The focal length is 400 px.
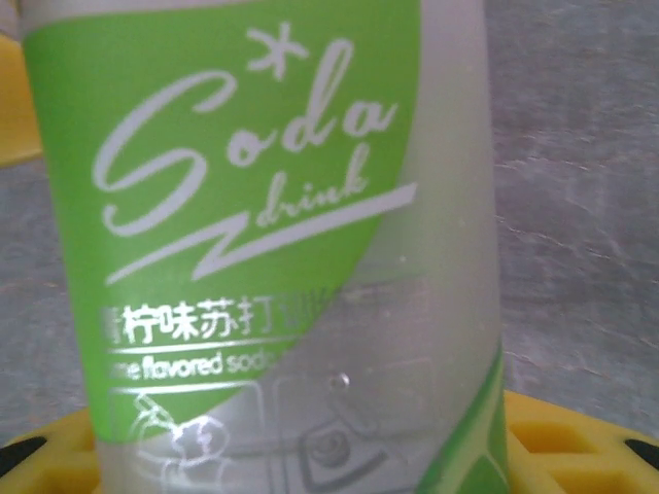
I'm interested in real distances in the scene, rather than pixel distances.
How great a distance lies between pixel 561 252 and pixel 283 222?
0.727 feet

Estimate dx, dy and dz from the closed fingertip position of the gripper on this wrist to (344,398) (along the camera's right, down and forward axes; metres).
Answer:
(0.001, -0.015, -0.042)

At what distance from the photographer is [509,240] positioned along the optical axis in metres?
0.24

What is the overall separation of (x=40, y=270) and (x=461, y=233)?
16.62 inches

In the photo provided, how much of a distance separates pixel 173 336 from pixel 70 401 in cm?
33.2

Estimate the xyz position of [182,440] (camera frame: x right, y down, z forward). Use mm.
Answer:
(-19, 24, 49)

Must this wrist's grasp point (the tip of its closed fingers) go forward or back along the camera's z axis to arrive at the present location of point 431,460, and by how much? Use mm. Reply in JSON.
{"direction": "back", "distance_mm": 42}

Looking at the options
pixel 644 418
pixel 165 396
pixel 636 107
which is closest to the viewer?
pixel 165 396

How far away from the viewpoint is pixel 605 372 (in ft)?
0.66

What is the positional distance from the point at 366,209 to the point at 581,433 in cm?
5.1

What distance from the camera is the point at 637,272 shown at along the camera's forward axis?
0.21m

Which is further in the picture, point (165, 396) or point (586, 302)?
point (586, 302)

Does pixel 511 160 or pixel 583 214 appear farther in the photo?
pixel 511 160

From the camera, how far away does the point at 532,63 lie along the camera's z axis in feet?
0.89

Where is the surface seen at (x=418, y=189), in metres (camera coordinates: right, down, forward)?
(0.012, -0.007, 0.056)

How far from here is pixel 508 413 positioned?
0.234 ft

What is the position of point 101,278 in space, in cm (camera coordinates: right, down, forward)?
(-3.0, 0.4, 5.1)

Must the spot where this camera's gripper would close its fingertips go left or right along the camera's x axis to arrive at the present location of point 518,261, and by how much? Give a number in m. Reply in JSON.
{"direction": "right", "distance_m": 0.107}

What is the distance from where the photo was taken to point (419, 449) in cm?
5.1

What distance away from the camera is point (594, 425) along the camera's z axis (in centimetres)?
6.7

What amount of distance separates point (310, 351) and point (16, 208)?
0.48m

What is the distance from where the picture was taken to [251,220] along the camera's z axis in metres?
0.05

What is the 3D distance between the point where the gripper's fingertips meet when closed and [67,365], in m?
0.32

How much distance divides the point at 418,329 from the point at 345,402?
14mm

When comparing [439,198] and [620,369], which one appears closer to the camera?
[439,198]

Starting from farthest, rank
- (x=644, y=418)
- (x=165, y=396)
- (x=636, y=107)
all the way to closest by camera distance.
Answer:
(x=636, y=107) → (x=644, y=418) → (x=165, y=396)

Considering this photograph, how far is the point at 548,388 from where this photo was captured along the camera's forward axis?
20.8 cm
